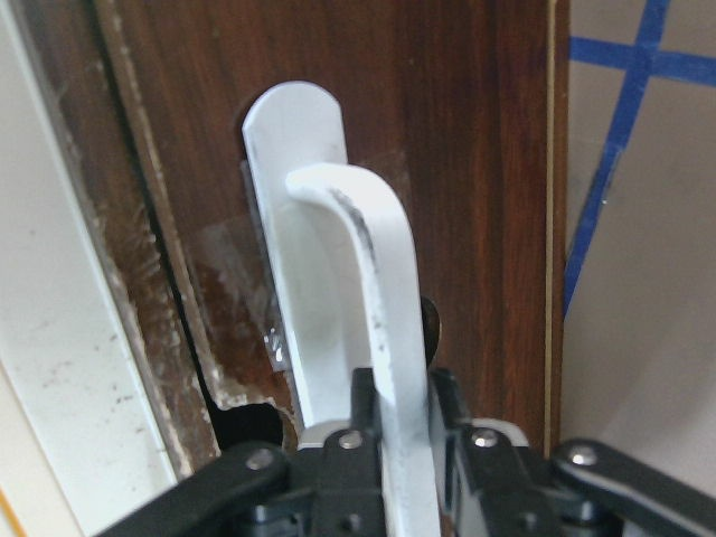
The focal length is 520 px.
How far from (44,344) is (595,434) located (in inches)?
11.07

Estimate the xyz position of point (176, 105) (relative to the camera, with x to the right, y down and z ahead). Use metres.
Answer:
(-0.045, -0.038, 0.123)

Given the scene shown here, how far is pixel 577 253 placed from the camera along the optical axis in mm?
264

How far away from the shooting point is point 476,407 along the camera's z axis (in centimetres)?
25.3

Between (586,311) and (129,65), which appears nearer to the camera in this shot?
(129,65)

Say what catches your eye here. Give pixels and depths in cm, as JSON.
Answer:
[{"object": "white bar", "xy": [380, 290], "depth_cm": 12.2}]

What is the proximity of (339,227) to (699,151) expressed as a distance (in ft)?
0.522

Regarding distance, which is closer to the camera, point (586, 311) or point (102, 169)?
point (102, 169)

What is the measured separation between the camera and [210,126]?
0.128m

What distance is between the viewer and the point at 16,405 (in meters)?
0.129

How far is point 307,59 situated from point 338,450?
3.97 inches

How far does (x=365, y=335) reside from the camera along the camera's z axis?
0.152m

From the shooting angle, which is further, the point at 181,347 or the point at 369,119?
the point at 369,119

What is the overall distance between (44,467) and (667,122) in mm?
247

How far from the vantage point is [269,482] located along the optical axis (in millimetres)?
101

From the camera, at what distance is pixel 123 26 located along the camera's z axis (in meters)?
0.116

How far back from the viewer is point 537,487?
91mm

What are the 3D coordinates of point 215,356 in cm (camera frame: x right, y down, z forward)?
(-4.1, 2.4, 14.3)
